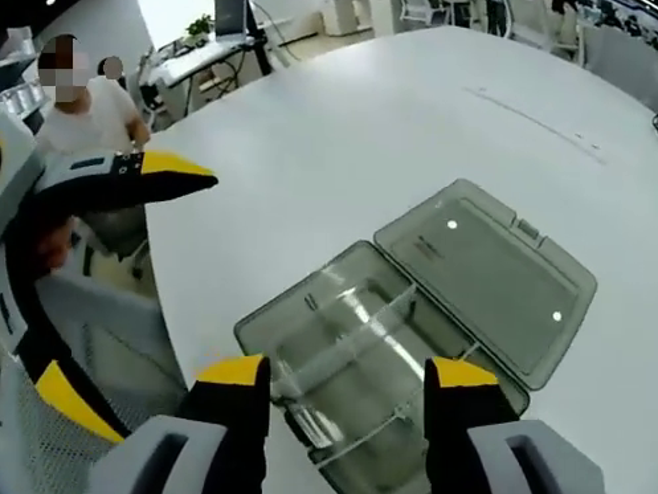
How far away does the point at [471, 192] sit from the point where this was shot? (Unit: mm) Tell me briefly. In camera coordinates, the point at [471, 192] has a depth of 227 mm.
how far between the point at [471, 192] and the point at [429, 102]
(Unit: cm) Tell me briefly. Between the point at [471, 192] and the point at [429, 102], the distance is 25.1 cm.
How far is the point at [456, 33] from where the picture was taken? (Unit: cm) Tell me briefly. The point at [456, 33] appears at a camera distance of 70.0 cm.
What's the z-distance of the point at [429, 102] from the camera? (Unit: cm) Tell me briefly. The range from the camera to the point at [429, 102] is 39.2 cm.
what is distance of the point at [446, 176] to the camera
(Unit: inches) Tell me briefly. In this image, the depth of the point at [446, 176] is roughly 11.2 in.
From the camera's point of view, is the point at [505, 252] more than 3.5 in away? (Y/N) Y
